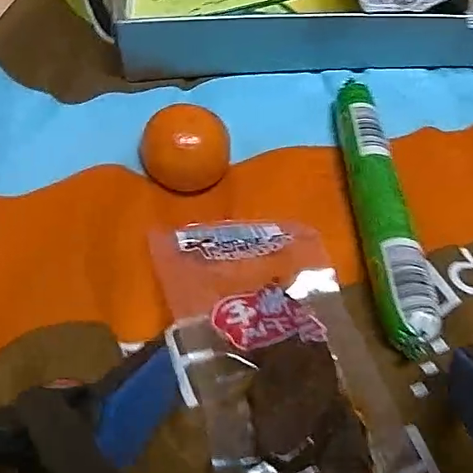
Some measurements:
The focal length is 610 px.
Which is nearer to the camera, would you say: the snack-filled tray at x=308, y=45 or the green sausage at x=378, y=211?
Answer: the green sausage
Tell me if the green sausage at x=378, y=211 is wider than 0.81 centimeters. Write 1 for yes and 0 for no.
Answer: 1
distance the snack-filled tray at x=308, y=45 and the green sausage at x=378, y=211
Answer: 10.9 centimeters
